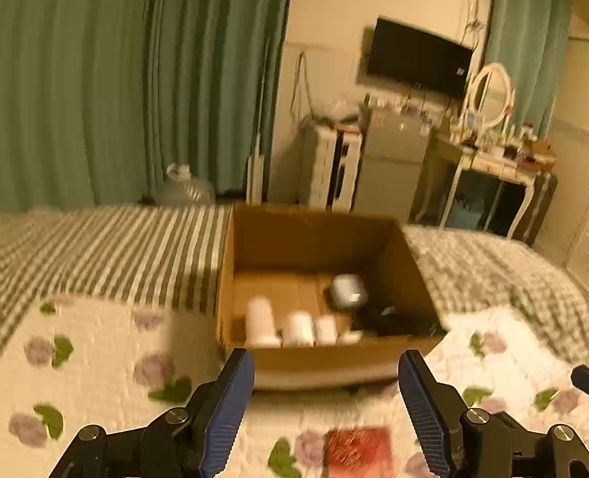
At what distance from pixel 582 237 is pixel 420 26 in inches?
75.21

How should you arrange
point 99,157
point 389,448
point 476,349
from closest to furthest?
1. point 389,448
2. point 476,349
3. point 99,157

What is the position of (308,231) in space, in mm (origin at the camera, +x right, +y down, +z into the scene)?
(18, -10, 402)

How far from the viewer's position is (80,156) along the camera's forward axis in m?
1.184

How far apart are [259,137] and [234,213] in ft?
6.097

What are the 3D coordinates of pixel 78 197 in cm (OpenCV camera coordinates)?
(-100.4, -22.3, 119.8)

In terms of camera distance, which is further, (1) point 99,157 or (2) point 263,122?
(2) point 263,122

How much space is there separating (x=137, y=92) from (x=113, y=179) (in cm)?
63.7

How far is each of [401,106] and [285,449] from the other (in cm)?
192.8

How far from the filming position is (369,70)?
1.795 meters

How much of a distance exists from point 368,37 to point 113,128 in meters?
1.646

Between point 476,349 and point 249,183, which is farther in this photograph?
point 249,183

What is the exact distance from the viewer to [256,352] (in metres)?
0.239

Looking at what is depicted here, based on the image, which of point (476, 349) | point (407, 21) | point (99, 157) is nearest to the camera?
point (476, 349)

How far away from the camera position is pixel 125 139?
1666mm

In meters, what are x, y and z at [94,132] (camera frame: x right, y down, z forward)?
(-1.008, -0.559, 1.278)

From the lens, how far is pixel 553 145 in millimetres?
1868

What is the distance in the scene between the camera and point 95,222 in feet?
1.629

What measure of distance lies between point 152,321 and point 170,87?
6.576 feet

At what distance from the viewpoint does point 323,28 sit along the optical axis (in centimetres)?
170.6

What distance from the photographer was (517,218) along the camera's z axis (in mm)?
1914

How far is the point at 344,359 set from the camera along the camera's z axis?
26.3cm
